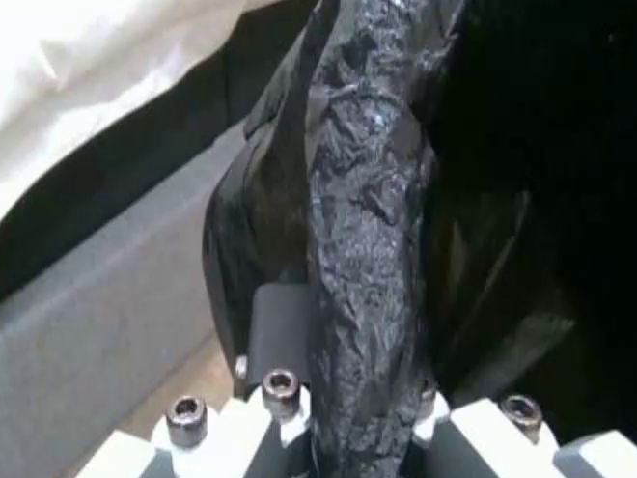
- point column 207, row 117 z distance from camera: 20.4in
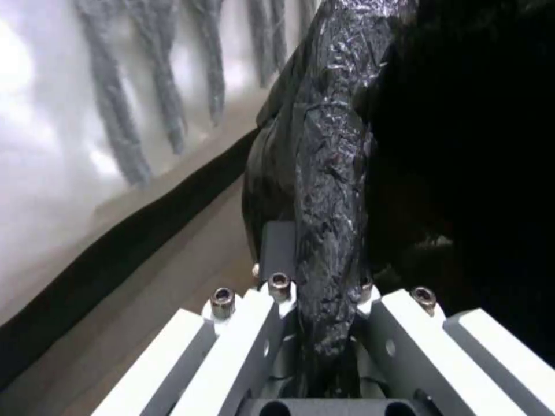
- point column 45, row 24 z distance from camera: 6.5in
